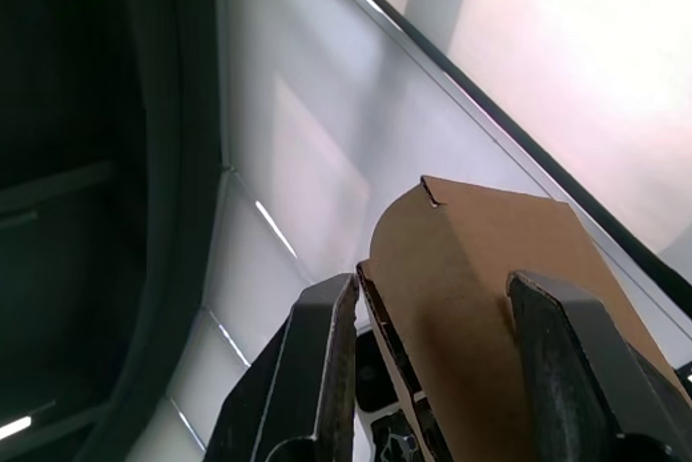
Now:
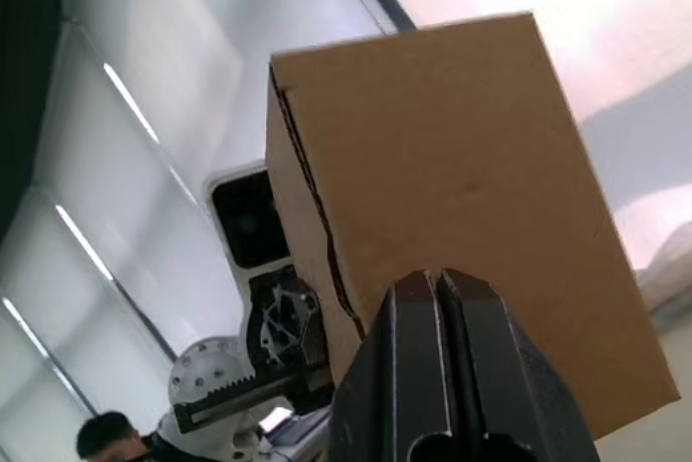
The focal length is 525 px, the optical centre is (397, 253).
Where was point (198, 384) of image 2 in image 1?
out of view
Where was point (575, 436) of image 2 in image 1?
on the gripper
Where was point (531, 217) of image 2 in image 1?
hidden
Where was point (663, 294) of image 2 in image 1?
out of view
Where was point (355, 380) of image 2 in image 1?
on the gripper
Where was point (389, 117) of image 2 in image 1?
moved
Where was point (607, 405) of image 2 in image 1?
on the gripper
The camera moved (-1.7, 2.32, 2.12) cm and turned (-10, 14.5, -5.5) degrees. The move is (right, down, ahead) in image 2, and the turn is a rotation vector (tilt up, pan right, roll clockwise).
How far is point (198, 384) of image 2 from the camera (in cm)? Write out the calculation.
Same point in image 1: out of view, so can't triangulate
Depth ≈ 28.2 cm
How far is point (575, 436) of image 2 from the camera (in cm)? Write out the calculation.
Same point in image 1: it moves with the camera, so can't triangulate
Depth ≈ 6.3 cm
